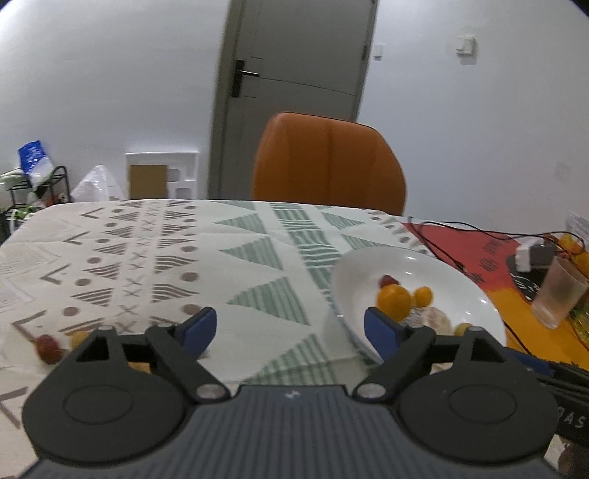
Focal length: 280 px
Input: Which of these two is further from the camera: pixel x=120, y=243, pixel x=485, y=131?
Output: pixel x=485, y=131
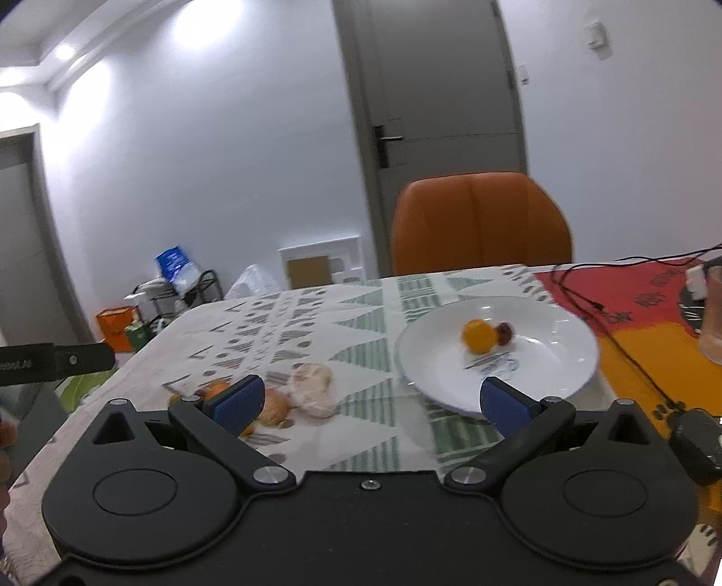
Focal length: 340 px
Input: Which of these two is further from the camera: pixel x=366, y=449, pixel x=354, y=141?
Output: pixel x=354, y=141
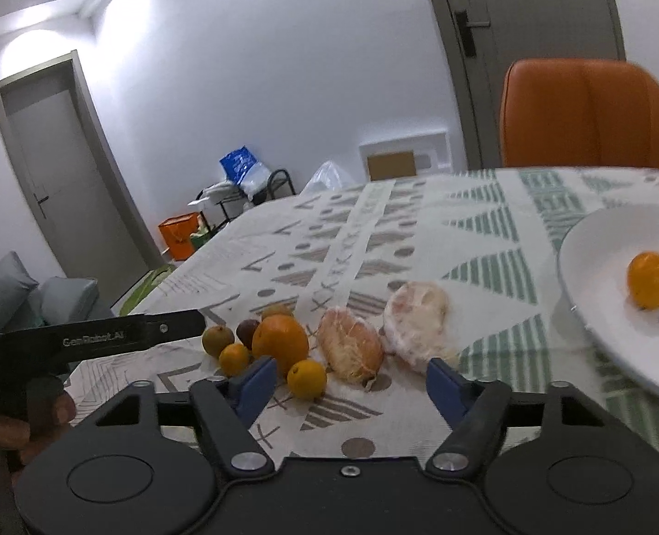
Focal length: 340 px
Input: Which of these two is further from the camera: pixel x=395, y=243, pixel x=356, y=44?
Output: pixel x=356, y=44
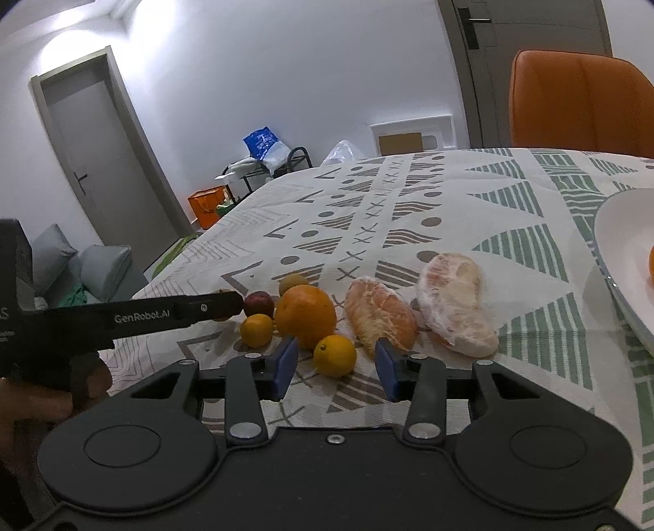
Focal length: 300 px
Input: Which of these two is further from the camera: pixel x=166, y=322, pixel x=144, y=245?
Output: pixel x=144, y=245
